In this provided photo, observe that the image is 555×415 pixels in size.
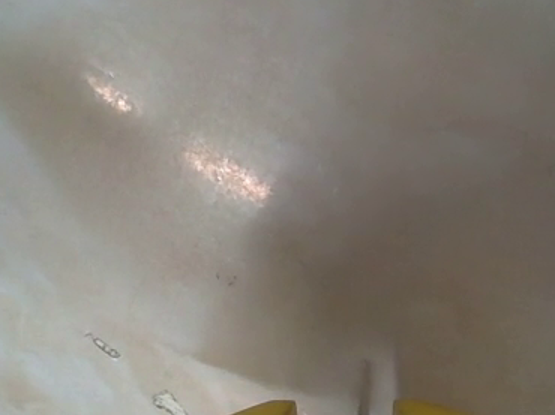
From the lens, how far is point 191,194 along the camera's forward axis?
0.309ft

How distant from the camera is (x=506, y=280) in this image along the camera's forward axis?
0.085 m

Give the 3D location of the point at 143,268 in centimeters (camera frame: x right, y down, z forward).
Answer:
(-2.2, 1.0, 10.2)

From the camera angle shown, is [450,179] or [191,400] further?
[191,400]

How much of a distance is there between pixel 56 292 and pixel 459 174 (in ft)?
0.239

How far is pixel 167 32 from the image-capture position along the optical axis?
0.085 meters

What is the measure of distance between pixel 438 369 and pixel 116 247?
0.057m

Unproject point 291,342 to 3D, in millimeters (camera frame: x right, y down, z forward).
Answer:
(3, 23, 99)

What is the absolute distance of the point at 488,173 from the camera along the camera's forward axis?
80mm

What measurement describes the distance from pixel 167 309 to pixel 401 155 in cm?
4.9

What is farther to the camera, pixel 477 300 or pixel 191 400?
pixel 191 400

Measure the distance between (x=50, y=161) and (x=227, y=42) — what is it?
0.120ft

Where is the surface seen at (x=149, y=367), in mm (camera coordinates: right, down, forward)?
(-23, 29, 110)

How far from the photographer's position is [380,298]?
9.2cm

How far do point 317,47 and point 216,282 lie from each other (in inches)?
1.65

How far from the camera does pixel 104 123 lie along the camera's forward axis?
0.094 metres

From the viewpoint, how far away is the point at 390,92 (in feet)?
0.262

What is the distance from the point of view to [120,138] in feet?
0.308

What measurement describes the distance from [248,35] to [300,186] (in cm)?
2.3

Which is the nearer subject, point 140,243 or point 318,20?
point 318,20

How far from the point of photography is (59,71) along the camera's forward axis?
0.303 feet
